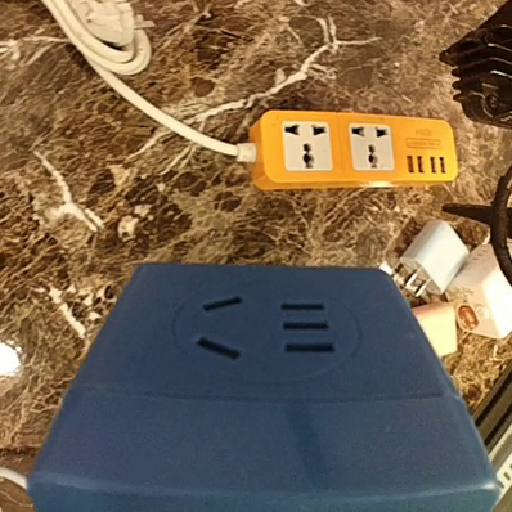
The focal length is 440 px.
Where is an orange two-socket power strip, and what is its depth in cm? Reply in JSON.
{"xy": [306, 148], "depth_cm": 28.7}
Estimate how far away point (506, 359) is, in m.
0.37
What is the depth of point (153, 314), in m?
0.07
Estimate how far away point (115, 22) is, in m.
0.24
